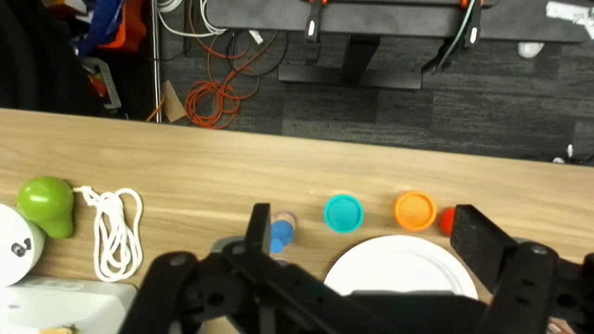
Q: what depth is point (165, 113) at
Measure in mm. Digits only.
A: 1574
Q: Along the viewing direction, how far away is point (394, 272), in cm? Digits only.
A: 49.1
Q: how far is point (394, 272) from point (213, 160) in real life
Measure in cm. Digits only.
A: 30.8
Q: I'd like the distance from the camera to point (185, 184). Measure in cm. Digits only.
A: 50.3
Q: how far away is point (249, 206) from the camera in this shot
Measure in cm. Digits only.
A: 49.9
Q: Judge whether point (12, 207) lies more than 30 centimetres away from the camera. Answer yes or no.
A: yes
